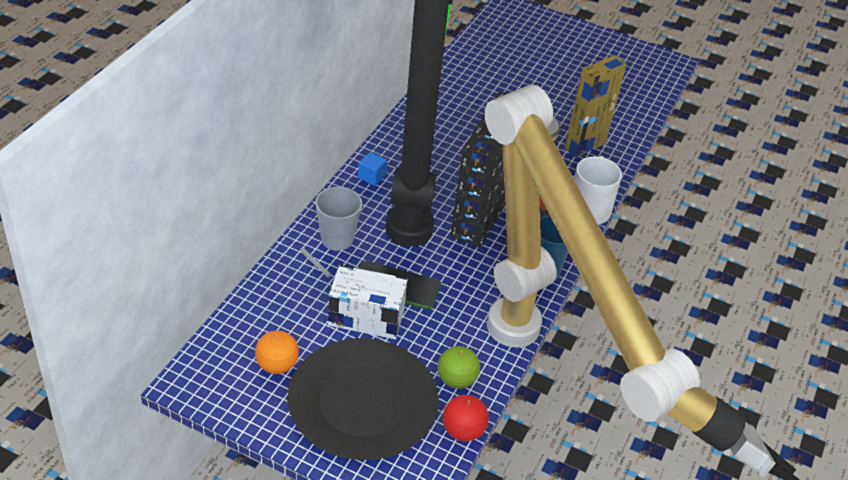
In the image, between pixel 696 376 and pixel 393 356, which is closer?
pixel 696 376

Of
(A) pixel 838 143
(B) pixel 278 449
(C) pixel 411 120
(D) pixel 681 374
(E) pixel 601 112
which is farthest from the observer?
(A) pixel 838 143

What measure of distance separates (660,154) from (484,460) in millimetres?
1315

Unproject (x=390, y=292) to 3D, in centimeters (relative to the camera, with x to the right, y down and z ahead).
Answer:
(-5.5, 8.6, 179.6)

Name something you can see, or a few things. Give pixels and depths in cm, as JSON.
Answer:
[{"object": "mug", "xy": [600, 177], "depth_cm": 208.8}, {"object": "box", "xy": [367, 301], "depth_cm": 177.8}]

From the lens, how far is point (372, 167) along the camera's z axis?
2.069 meters

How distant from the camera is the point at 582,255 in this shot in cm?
148.8

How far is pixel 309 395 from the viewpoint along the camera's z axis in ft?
5.645

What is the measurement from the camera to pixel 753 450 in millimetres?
1375

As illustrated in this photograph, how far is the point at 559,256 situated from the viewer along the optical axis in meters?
1.892

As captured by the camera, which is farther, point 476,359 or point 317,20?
point 317,20

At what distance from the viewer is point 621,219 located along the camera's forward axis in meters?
3.221

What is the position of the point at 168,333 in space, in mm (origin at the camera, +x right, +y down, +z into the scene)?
(-494, 181, 2120)

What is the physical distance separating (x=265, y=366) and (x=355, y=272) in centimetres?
22.1

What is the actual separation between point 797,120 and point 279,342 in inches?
97.47

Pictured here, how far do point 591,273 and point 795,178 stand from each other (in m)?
2.174

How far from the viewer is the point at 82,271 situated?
1.756 m

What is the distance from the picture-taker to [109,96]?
1641mm
